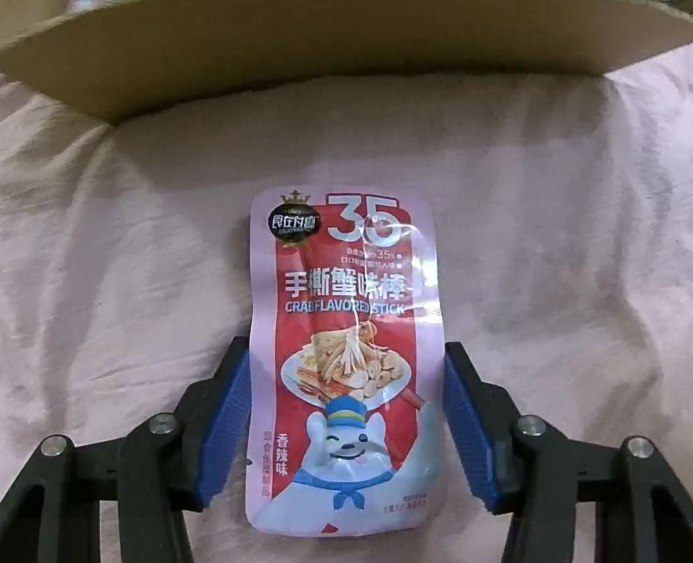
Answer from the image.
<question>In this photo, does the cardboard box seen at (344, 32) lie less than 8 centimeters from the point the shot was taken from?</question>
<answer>no</answer>
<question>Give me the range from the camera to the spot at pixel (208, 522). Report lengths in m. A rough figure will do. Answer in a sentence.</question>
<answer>The distance from the camera to the spot at pixel (208, 522) is 0.11 meters.</answer>
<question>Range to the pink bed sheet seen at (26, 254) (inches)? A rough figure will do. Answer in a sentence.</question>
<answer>Along the camera's viewing axis, the pink bed sheet seen at (26, 254) is 5 inches out.</answer>
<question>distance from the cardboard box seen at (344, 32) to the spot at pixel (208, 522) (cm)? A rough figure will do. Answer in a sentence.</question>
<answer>The distance from the cardboard box seen at (344, 32) to the spot at pixel (208, 522) is 17 centimeters.</answer>
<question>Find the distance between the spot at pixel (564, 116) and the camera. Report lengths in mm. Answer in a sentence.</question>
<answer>The camera is separated from the spot at pixel (564, 116) by 155 millimeters.</answer>
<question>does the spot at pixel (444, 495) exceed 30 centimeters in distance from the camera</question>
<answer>no</answer>
